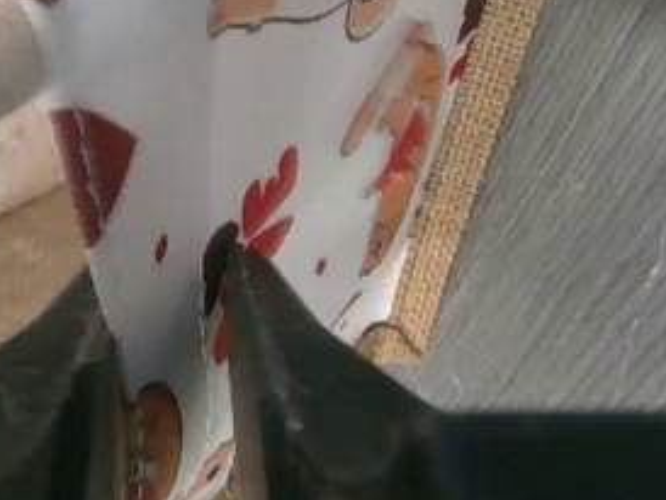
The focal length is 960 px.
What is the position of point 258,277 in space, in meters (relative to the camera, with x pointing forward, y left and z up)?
(0.127, 0.010, -0.004)

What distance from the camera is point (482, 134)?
0.238 meters

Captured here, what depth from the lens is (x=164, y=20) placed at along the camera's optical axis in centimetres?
9.7

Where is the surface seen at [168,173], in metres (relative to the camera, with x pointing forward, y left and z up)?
(0.111, 0.019, 0.009)

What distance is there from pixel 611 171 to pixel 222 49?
0.136m

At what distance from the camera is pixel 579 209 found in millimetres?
236

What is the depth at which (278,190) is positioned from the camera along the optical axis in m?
0.150

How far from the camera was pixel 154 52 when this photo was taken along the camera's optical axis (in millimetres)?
98

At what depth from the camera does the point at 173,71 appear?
10.3 cm

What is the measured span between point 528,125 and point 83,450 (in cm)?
17.8

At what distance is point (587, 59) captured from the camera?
0.216 metres

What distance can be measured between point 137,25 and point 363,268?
13.7 centimetres

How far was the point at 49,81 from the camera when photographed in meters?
0.085

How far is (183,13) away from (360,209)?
10.2 cm

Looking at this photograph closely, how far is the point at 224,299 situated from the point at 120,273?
0.036m

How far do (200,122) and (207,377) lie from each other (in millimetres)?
47

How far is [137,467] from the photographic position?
0.419 feet

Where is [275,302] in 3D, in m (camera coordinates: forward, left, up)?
(0.118, 0.007, -0.006)
